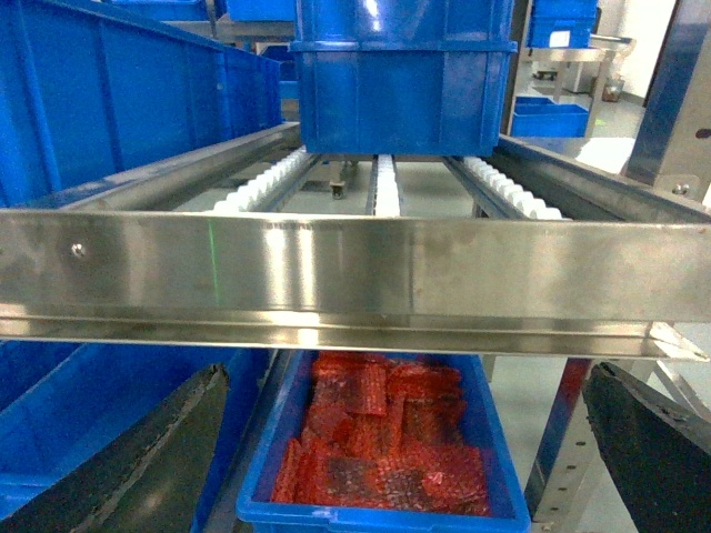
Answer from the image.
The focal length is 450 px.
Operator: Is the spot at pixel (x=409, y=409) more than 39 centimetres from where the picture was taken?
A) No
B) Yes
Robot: B
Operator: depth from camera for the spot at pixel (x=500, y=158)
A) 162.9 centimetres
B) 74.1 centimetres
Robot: B
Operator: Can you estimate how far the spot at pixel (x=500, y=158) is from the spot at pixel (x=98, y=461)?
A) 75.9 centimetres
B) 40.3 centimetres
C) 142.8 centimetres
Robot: A
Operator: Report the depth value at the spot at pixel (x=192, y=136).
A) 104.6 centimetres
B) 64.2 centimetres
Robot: B
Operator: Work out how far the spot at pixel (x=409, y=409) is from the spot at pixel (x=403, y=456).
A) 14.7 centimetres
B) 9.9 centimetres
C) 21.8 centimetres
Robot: A
